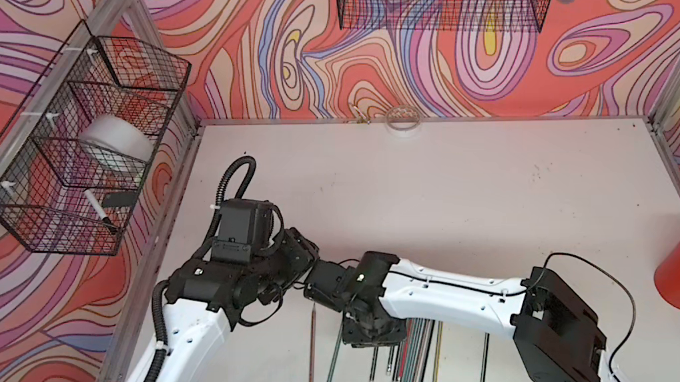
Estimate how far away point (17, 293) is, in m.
0.716
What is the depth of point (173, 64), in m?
0.872
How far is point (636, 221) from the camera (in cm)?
106.8
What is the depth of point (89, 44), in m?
0.816
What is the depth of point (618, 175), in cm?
113.0
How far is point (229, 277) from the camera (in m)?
0.541
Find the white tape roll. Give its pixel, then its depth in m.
(119, 134), 0.752 m
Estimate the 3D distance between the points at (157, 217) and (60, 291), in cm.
31.0
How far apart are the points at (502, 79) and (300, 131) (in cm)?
51.4
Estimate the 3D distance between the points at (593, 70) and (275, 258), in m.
0.862
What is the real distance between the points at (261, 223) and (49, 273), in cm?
42.7
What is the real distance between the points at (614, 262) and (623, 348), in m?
0.462
